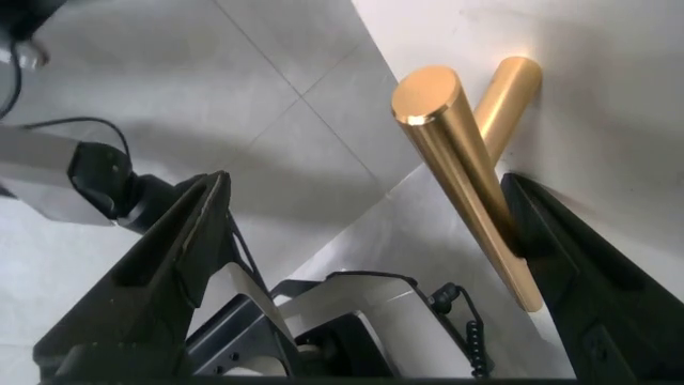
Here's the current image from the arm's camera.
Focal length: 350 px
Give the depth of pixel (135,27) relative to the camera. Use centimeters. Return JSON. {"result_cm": 53.6}
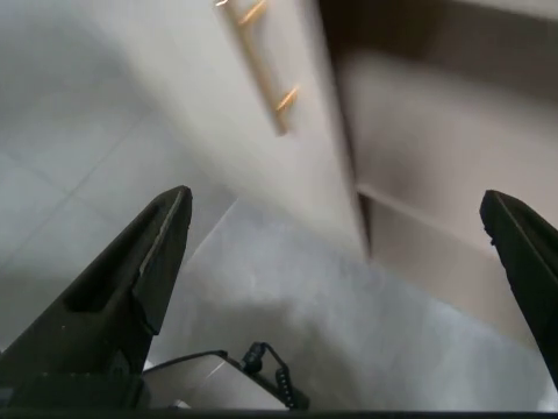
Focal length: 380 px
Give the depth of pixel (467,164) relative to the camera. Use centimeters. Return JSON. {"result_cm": 48.5}
